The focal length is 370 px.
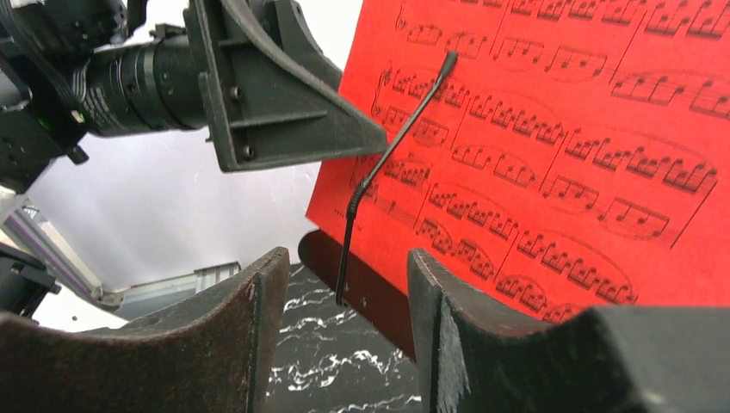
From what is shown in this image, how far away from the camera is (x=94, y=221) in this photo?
680 mm

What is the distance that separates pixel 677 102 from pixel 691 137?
1.3 centimetres

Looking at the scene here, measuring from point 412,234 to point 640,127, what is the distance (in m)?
0.111

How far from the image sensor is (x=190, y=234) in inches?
29.68

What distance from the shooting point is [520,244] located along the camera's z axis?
16.6cm

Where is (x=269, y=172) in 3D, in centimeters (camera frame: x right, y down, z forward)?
(-18.3, -7.2, 70.6)

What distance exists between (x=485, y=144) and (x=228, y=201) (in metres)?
0.638

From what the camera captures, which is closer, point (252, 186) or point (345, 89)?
point (345, 89)

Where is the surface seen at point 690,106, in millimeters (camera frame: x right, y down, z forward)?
(109, -35, 124)

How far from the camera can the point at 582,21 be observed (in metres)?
0.143

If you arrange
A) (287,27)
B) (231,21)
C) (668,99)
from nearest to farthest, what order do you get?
(668,99) < (231,21) < (287,27)

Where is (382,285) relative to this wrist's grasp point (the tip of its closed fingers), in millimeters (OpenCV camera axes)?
(18, 26, 67)

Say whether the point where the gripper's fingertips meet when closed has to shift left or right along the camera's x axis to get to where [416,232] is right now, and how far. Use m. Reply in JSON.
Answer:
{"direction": "right", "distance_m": 0.035}

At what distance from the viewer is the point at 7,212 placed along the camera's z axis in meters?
0.272

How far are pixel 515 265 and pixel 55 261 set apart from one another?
81.0 centimetres

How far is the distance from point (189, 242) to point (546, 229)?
753 millimetres

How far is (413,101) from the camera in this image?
196 mm

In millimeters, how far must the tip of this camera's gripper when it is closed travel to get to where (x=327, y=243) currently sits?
94

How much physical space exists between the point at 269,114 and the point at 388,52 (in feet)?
0.241

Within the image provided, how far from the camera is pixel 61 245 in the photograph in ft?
2.254

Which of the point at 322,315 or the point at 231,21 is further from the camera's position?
the point at 322,315

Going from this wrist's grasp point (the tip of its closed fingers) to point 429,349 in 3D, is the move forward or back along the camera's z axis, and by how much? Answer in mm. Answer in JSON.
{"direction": "back", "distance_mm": 53}

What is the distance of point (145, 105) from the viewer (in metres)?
0.226

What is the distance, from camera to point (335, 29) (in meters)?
0.579

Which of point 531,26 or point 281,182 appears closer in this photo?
point 531,26

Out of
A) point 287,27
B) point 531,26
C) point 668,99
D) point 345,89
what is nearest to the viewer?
point 668,99

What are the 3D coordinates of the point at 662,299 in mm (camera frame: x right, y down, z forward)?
(106, 32, 131)
